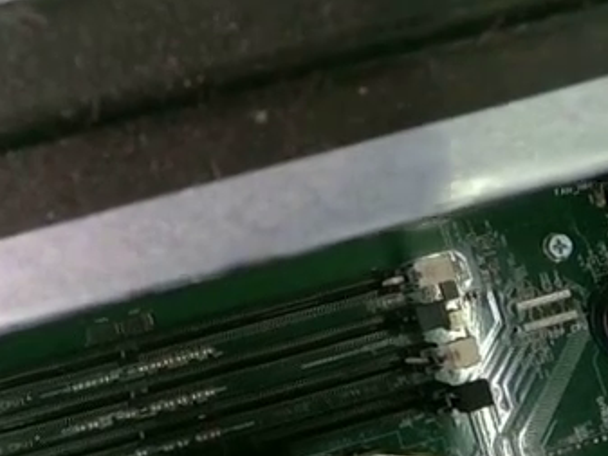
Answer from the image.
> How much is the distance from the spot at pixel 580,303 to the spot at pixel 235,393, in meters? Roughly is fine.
0.10 meters
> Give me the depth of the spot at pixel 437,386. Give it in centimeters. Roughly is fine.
19 centimeters
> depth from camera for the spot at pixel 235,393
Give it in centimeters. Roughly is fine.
18 centimeters
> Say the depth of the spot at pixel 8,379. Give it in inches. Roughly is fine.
7 inches
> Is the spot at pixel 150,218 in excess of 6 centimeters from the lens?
Nope
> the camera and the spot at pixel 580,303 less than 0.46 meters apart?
Yep
